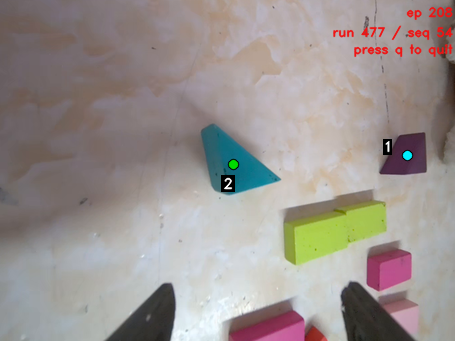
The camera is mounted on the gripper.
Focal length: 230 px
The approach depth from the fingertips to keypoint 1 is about 6 inches.
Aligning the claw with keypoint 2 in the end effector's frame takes 1 inch left and 1 inch up.
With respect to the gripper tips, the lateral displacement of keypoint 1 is 6 inches right.
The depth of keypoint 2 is 5 inches.
